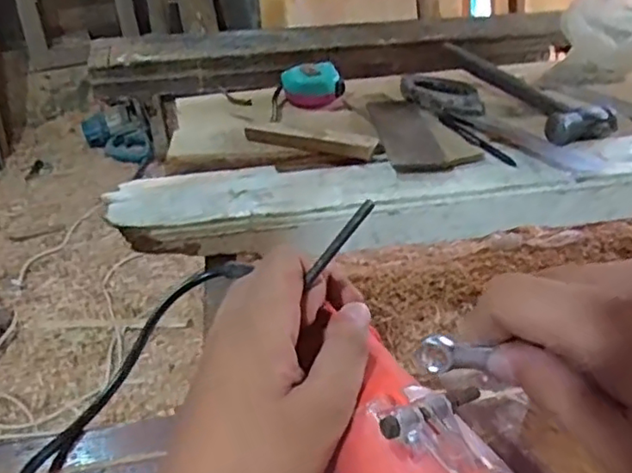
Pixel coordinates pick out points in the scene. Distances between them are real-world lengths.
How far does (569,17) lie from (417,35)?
0.26 m

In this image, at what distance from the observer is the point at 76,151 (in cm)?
180.2

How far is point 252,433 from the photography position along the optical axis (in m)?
0.25

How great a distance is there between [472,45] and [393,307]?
481 mm

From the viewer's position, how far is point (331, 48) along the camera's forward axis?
40.44 inches

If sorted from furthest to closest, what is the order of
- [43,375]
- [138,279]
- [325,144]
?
[138,279]
[43,375]
[325,144]

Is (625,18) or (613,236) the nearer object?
(625,18)

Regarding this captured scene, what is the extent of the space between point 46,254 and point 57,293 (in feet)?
0.56

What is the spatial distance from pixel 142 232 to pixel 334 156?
24.2 centimetres

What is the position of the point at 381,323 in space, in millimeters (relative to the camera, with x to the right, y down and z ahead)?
(112, 151, 1067)

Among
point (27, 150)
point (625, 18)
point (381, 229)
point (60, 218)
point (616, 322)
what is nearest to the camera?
point (616, 322)

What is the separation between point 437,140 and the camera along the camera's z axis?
0.70 metres

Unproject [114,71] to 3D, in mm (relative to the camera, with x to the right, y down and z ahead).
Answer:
(-317, -260, 974)

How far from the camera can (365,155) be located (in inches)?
26.87

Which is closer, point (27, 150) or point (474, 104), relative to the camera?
point (474, 104)

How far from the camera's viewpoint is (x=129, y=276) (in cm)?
135.6

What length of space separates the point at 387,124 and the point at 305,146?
0.11m

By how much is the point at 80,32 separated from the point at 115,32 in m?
0.12

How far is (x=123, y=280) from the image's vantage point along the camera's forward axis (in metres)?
1.34

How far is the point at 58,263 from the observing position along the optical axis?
1.43 m

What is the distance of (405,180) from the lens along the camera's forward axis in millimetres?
644

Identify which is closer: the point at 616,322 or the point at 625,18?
the point at 616,322

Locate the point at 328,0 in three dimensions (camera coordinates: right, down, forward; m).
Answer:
(0.037, -0.697, 1.820)
